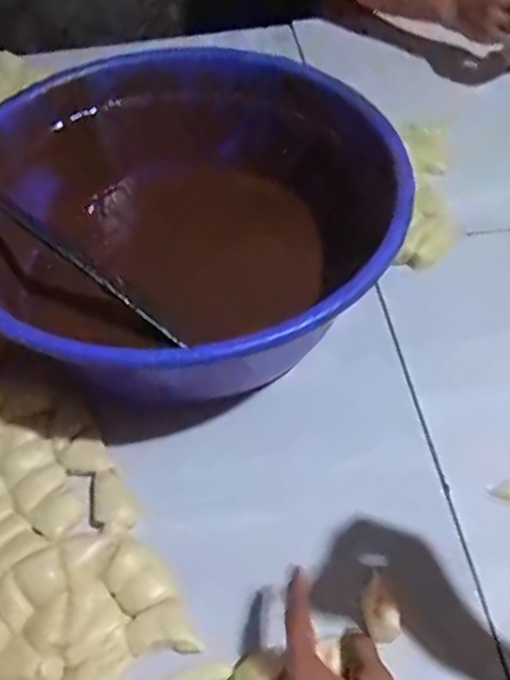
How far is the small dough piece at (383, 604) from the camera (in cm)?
48.6
